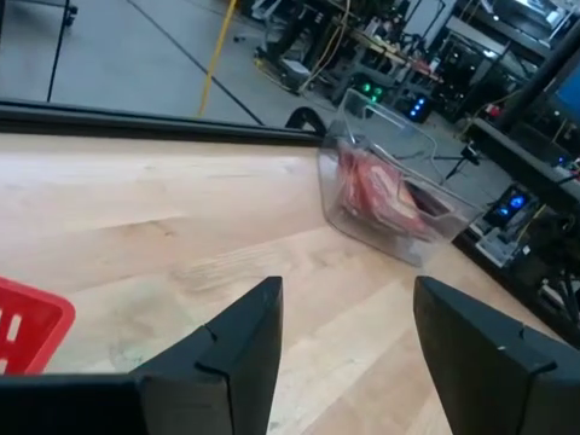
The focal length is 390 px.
Q: how far away is point (366, 25) from the camera in this shot
Give it in meters. Digits only.
A: 4.589
Q: What's the distance to point (361, 162) from the camera position? Give it in meters. Digits only.
A: 0.537
Q: Could you figure out which of point (277, 354) and point (457, 225) is farther away?
A: point (457, 225)
Q: Estimate, in the real 3D scene, the distance from point (52, 319) to point (277, 354). Give it in meters. Digits only.
A: 0.110
Q: Which is the more faraway one, point (488, 122) or point (157, 46)?
A: point (157, 46)
Q: Find the distance between point (52, 319) and the camera. Give it in meters. Digits only.
A: 0.157
